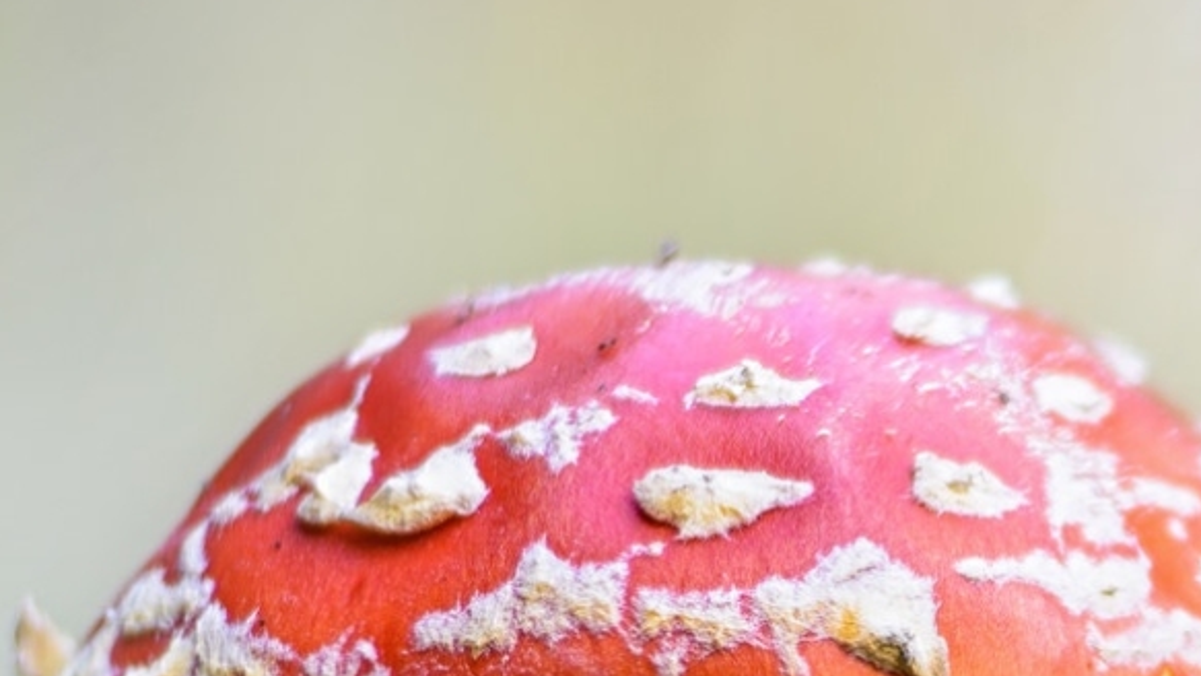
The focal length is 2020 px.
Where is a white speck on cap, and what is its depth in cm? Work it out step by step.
Pixel: (532, 604)
Opposite edges: (413, 639), (627, 580)
Span in the image = sqrt((627 - 413)^2 + (639 - 580)^2) = 222 px
True span ≈ 1.5 cm
Distance = focal length * true span / span in the image = 2020 * 1.5 / 222 = 13.6 cm
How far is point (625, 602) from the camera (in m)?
0.132
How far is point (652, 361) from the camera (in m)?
0.148
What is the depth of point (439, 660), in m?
0.133
